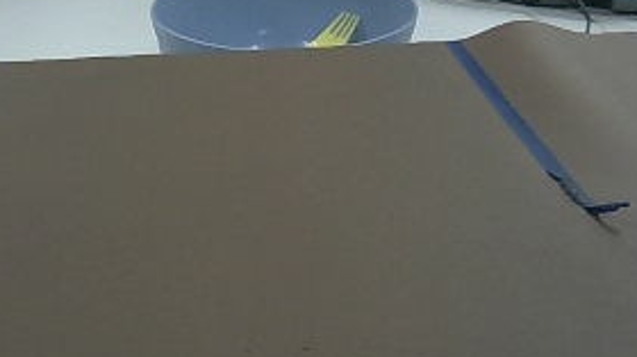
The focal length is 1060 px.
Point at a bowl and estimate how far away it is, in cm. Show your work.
Pixel: (274, 7)
Endpoints: (151, 15), (414, 2)
Span in pixels = √((414 − 151)² + (15 − 2)²) = 263 px
Actual span ≈ 19.7 cm
Depth = focal length × actual span ÷ span in pixels = 1060 × 19.7 ÷ 263 = 79.4 cm
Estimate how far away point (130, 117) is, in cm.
58.3
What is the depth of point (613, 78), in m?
0.635
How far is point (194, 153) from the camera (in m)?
0.542
